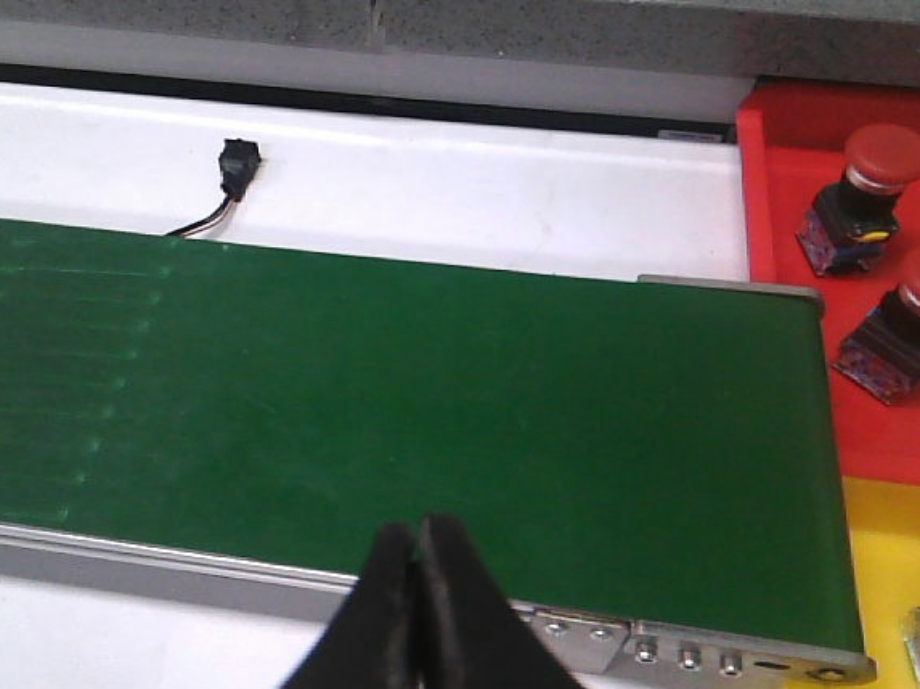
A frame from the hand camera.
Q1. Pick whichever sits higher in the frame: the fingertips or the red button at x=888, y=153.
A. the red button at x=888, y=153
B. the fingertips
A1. A. the red button at x=888, y=153

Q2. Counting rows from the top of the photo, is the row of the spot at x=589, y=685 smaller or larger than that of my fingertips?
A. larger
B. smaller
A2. A. larger

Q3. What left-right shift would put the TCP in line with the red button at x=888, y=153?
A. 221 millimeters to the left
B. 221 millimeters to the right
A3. B. 221 millimeters to the right

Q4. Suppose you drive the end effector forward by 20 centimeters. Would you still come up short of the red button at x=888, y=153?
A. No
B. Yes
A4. B. Yes

